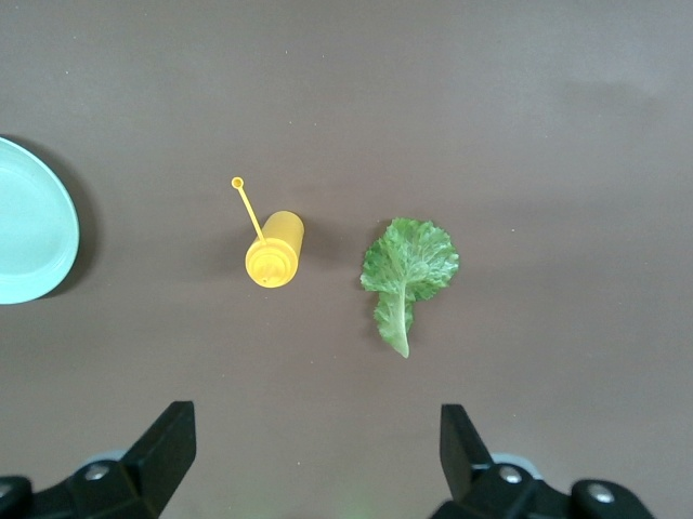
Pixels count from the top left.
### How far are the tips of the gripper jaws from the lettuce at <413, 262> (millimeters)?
Around 365 mm to the lettuce at <413, 262>.

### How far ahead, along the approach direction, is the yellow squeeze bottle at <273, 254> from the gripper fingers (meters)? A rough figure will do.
Still 0.21 m.

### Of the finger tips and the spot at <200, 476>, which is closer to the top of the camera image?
The finger tips are nearer the top of the camera image than the spot at <200, 476>.

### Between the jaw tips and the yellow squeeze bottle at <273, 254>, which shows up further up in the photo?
The yellow squeeze bottle at <273, 254> is further up in the photo.

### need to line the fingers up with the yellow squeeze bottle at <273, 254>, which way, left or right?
That's left.

